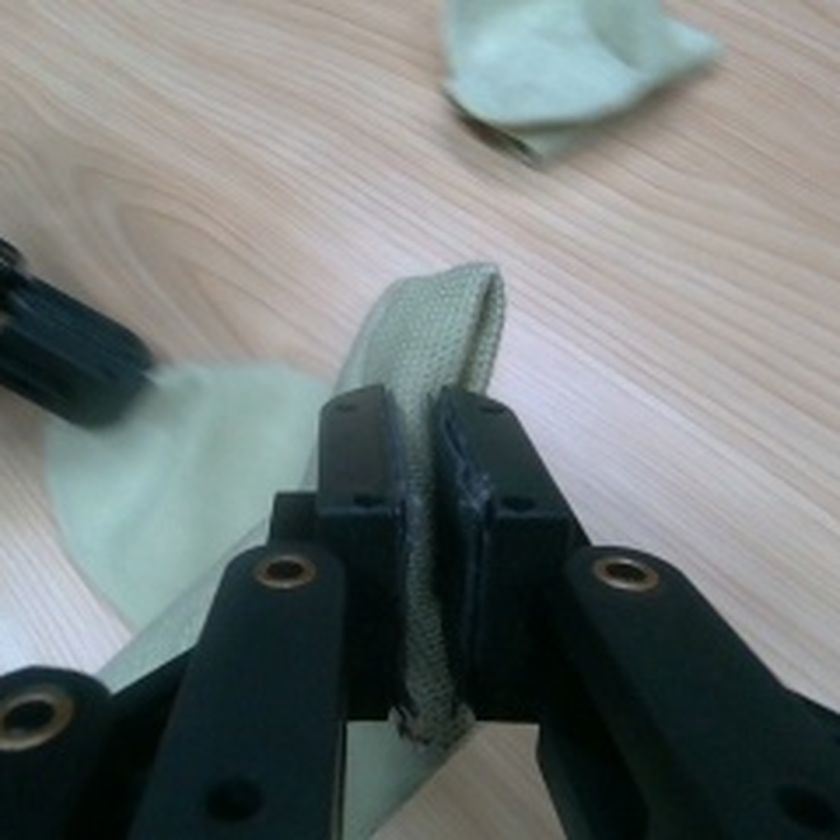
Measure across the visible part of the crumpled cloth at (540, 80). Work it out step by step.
Real span ≈ 8.2 cm
Opposite edges: (446, 80), (687, 80)
Span in the image = 687 - 446 = 241 px
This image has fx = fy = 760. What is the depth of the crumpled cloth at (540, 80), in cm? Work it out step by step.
Depth = focal length × real span / span in the image = 760 × 8.2 / 241 = 25.9 cm
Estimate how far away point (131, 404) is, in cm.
21.2
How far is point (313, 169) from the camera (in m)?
0.255
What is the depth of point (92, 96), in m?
0.291
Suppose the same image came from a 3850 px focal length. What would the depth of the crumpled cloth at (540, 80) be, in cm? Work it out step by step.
Depth = focal length × real span / span in the image = 3850 × 8.2 / 241 = 131.0 cm
